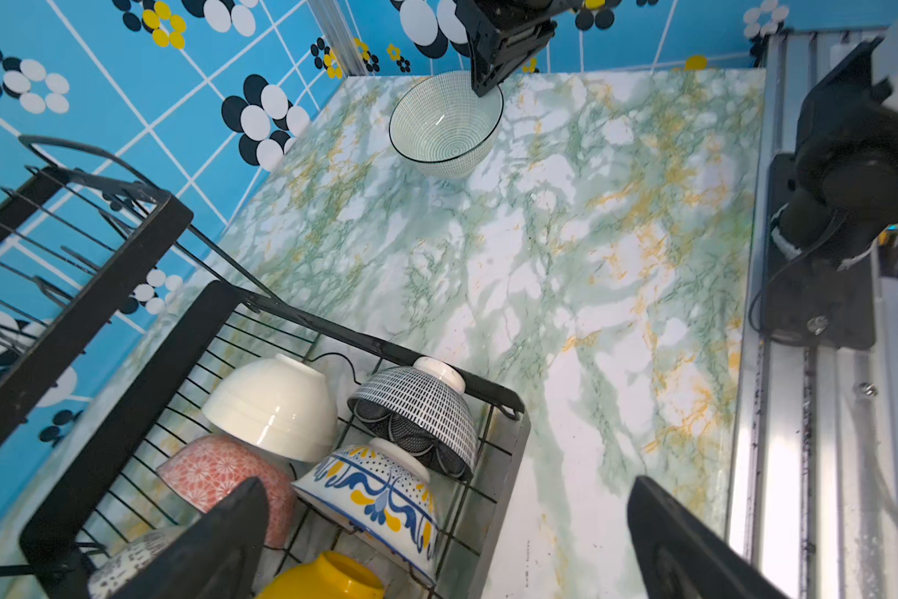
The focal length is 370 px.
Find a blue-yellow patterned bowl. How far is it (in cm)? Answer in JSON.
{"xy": [365, 486], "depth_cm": 23.5}
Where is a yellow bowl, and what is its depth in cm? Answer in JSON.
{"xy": [325, 598], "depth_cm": 22.9}
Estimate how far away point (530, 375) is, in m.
0.357
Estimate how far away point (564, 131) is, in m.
0.509
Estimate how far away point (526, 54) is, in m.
0.308
